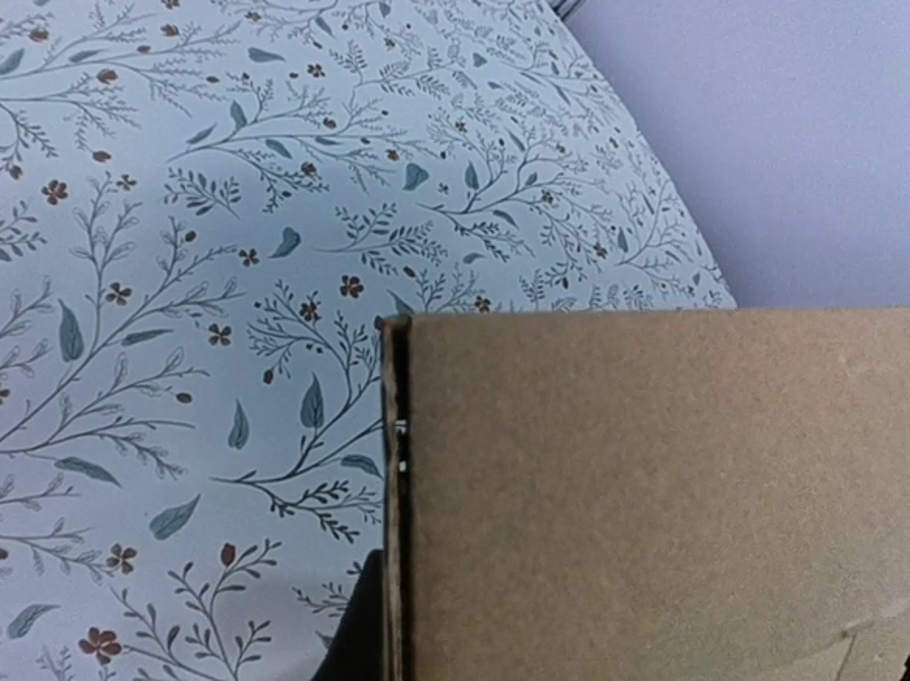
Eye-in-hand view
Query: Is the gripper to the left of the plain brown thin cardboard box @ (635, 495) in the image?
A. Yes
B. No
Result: A.
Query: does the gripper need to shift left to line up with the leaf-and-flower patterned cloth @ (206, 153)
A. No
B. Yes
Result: B.
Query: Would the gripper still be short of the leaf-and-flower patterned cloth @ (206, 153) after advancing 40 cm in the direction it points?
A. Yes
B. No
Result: B.
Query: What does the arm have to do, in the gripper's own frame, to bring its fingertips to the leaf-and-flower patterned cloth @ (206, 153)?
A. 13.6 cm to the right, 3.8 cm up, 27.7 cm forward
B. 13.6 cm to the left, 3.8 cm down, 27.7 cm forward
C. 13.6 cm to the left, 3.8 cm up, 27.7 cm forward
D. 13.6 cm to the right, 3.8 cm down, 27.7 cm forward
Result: C.
